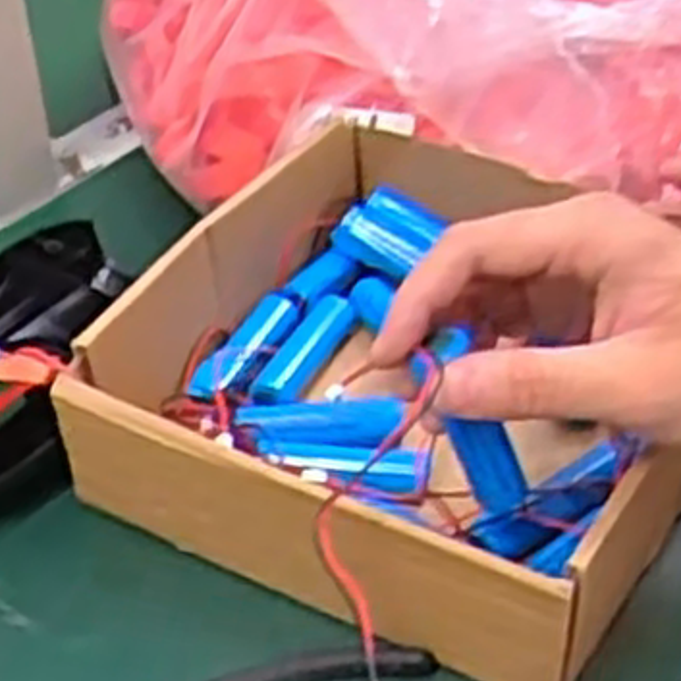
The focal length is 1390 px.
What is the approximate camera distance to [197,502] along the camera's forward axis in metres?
0.49

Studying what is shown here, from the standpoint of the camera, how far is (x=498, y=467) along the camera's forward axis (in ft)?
1.53

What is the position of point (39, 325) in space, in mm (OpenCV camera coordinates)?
(-131, -7, 599)

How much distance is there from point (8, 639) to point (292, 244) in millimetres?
210

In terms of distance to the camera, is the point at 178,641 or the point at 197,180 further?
the point at 197,180

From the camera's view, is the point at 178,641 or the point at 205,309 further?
the point at 205,309

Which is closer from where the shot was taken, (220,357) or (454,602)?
(454,602)

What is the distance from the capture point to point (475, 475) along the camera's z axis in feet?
1.54

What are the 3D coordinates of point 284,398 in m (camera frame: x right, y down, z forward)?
(-0.023, 0.023, 0.555)

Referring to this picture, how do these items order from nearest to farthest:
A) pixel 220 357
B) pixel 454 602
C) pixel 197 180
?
pixel 454 602
pixel 220 357
pixel 197 180

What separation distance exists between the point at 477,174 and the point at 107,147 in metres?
0.23

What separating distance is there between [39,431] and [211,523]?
8.4 centimetres

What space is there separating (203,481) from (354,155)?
0.19m

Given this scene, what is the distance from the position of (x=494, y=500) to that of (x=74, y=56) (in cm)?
76.2

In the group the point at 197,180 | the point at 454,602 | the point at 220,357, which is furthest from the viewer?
the point at 197,180

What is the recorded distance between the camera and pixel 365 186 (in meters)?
0.61

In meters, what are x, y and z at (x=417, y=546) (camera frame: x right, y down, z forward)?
(0.025, 0.066, 0.446)

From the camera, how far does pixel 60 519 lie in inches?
20.99

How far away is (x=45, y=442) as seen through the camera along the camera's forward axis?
0.53 m

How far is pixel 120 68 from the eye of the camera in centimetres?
69.5

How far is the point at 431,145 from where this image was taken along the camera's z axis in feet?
1.98

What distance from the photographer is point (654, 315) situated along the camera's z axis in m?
0.43

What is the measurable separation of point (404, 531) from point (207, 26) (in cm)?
30.7
